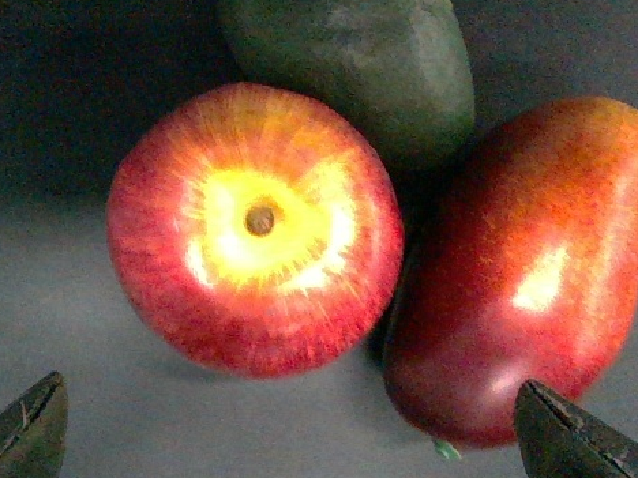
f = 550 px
The darker red fruit @ [526, 270] lies to the gripper's right.
The straight-line distance between the gripper tips and the green fruit @ [346, 38] is 92 mm.
In this image, the depth of the darker red fruit @ [526, 270] is roughly 142 mm.
